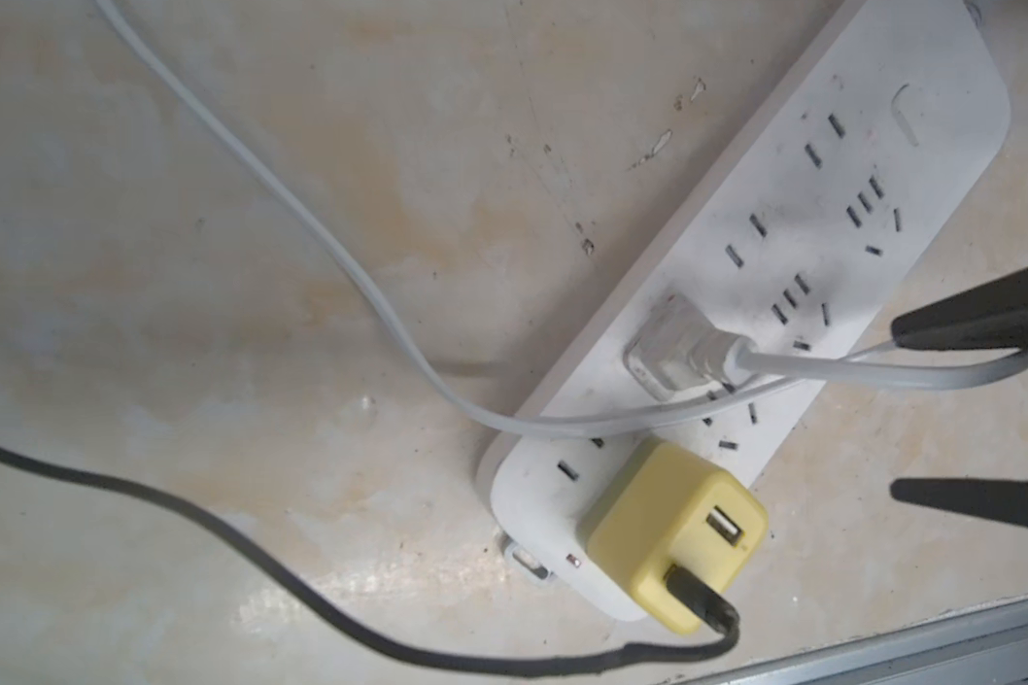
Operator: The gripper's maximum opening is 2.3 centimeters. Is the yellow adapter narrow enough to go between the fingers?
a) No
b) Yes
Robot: a
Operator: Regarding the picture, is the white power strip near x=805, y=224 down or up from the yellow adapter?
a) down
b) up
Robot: b
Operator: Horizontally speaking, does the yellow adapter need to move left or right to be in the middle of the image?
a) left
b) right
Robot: a
